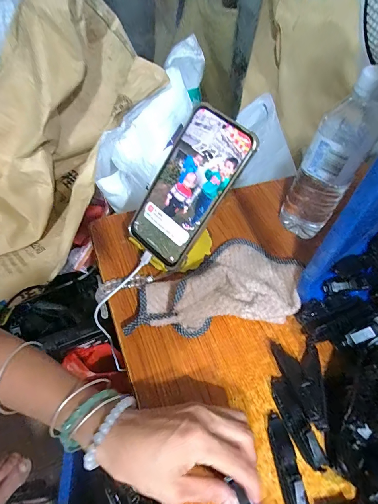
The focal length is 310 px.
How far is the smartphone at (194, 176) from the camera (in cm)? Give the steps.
Opposite edges: (233, 120), (147, 251)
Real span parallel to the image plane ≈ 17.1 cm
Span in the image = √((233 - 147)² + (251 - 120)²) = 157 px
Distance from the camera = focal length × real span / span in the image = 310 × 17.1 / 157 = 33.8 cm
